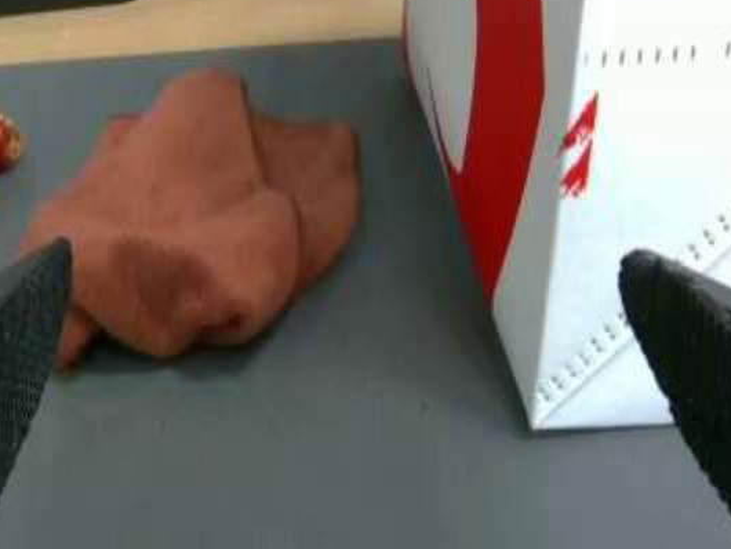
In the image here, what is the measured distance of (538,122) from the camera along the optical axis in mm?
214

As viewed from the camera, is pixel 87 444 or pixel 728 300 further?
pixel 87 444

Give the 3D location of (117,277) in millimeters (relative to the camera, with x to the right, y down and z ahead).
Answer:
(-95, 1, 249)

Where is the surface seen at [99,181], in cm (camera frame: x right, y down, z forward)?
(-13.2, -3.4, 31.8)

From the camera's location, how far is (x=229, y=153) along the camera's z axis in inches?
13.62

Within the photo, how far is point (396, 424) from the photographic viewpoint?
0.244 meters

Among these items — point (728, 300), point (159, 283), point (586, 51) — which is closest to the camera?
point (728, 300)

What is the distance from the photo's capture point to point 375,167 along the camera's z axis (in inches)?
15.07

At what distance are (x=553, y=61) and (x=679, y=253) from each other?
0.060 metres

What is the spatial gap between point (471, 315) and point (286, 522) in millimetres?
109

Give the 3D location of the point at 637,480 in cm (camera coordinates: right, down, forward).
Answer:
(8.5, 4.9, 22.6)

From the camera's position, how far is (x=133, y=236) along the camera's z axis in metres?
0.250

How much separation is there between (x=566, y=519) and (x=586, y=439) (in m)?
0.029

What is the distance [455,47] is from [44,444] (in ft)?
0.656

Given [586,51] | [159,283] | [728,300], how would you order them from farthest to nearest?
[159,283] → [586,51] → [728,300]

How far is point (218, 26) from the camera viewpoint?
0.590 m

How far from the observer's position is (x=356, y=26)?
1.852ft

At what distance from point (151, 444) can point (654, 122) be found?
0.596 ft

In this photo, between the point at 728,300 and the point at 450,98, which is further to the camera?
the point at 450,98

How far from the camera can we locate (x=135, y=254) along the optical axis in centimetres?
24.9

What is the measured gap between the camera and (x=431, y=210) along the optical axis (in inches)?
13.63

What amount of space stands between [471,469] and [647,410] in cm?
6.1
